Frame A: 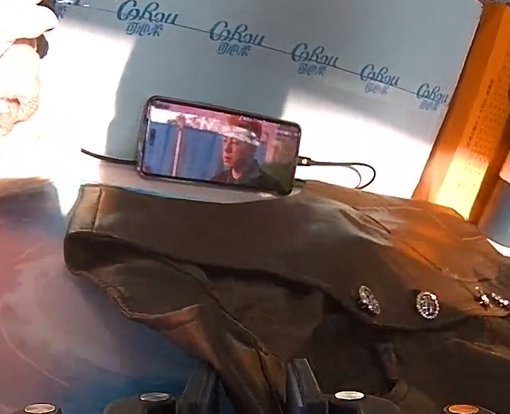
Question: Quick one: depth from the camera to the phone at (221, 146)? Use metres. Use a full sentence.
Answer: Measured from the camera, the phone at (221, 146) is 0.497 metres away.

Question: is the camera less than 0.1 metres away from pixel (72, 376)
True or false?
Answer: False.

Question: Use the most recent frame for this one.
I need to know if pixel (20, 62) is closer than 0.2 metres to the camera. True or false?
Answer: False.

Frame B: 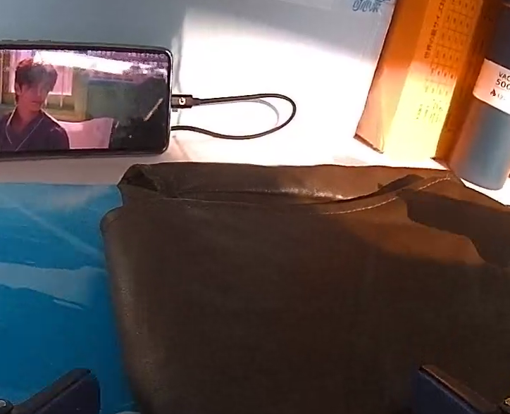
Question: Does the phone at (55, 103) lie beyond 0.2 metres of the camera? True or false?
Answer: True.

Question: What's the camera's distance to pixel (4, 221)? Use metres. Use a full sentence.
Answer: By my estimate, pixel (4, 221) is 0.246 metres from the camera.

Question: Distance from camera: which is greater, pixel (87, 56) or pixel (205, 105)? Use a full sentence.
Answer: Of pixel (87, 56) and pixel (205, 105), the one farther from the camera is pixel (205, 105).

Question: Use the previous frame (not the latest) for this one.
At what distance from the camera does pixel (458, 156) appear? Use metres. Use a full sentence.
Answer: Pixel (458, 156) sits 0.629 metres from the camera.

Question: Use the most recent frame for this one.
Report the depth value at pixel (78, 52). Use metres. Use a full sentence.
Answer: Relative to the camera, pixel (78, 52) sits at a depth of 0.321 metres.

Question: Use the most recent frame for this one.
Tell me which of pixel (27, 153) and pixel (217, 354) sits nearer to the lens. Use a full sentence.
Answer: When pixel (27, 153) and pixel (217, 354) are compared by distance to the camera, the closer is pixel (217, 354).

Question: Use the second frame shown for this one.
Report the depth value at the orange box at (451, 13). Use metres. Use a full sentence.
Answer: The z-distance from the camera to the orange box at (451, 13) is 0.443 metres.

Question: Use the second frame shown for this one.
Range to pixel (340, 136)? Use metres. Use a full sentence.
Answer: By my estimate, pixel (340, 136) is 0.488 metres from the camera.

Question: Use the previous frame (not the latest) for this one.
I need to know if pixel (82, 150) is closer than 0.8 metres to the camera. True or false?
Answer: True.

